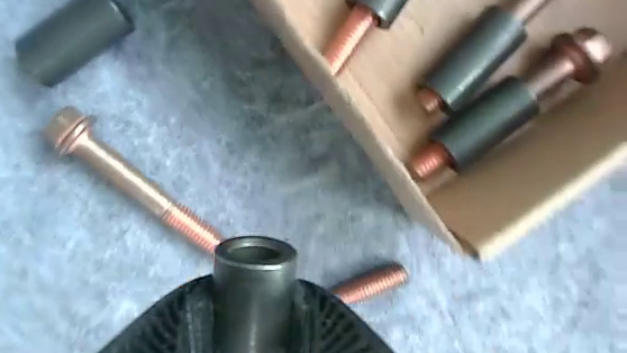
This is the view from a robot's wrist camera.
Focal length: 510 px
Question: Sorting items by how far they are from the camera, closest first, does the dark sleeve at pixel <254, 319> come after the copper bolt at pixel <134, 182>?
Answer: no

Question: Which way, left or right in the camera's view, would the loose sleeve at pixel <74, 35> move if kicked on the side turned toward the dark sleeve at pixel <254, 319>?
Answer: left

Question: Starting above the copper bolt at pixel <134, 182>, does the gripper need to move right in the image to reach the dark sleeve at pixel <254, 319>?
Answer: yes

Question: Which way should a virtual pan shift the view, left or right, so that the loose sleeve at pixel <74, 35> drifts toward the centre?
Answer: left

